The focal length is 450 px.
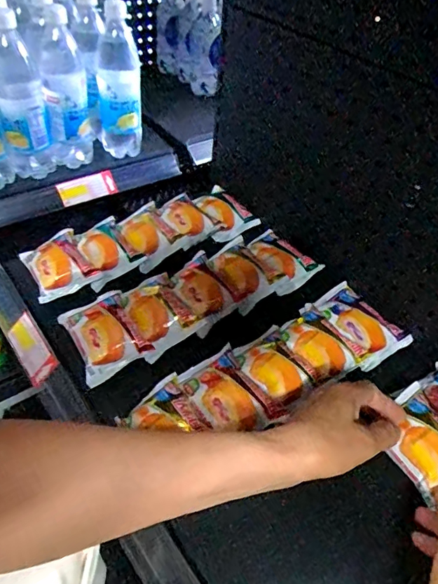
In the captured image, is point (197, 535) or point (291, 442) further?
point (197, 535)

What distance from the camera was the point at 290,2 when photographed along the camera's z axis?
0.536 meters

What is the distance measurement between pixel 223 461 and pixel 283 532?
16.6 centimetres

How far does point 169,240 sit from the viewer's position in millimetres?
602

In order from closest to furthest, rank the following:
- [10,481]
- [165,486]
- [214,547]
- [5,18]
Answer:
1. [10,481]
2. [165,486]
3. [214,547]
4. [5,18]

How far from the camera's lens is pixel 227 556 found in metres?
0.421

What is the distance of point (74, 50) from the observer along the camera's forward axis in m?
0.660

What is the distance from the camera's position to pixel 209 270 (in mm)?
561

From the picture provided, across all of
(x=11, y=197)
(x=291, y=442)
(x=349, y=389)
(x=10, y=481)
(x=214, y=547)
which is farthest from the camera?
(x=11, y=197)

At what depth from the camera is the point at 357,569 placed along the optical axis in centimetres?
40.7

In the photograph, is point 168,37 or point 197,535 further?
point 168,37

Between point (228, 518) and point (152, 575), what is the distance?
0.088 metres

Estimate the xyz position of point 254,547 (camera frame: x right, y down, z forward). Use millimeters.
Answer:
(33, 242, 422)

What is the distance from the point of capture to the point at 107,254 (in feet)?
1.865

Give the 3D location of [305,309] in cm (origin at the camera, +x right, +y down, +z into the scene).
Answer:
(10.7, 2.2, 55.5)

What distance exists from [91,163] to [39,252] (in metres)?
0.267

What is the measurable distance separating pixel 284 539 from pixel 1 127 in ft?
2.090

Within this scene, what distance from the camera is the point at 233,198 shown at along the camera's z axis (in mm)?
708

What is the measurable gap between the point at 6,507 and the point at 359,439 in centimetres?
24.7

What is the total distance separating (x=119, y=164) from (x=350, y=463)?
0.621 m

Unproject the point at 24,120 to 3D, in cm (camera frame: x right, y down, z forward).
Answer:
(-28.4, -25.1, 64.7)

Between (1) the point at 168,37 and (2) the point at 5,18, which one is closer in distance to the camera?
(2) the point at 5,18

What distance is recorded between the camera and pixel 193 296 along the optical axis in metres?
0.533
